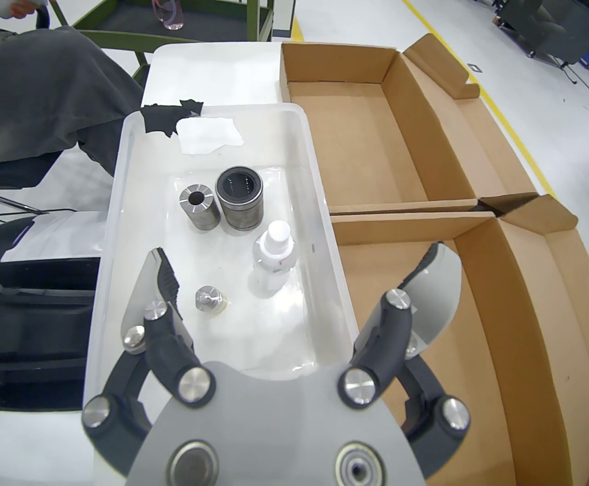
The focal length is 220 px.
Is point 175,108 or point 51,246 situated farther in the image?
point 51,246

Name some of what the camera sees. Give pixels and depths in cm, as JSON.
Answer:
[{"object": "stud", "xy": [209, 299], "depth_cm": 21.3}]

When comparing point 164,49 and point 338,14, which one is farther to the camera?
point 338,14

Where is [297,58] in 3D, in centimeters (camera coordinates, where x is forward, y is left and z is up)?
(37.2, -2.1, 30.7)

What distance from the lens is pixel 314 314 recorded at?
10.05 inches

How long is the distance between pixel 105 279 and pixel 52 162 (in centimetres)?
54.4

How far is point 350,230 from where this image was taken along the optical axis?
254 mm

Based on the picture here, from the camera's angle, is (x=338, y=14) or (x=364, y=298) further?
(x=338, y=14)

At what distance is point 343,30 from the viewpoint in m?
1.703

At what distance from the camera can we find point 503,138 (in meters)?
0.420

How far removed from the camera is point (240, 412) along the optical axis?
0.053 meters

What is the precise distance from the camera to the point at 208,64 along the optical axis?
42.1 cm

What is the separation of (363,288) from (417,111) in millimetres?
301

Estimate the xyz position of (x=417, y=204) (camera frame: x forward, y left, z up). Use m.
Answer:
(0.249, -0.152, 0.035)

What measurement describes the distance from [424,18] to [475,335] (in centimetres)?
315.3

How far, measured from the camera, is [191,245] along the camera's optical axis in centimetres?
28.2

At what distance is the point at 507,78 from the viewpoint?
177.2 cm

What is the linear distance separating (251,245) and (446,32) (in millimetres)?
3094
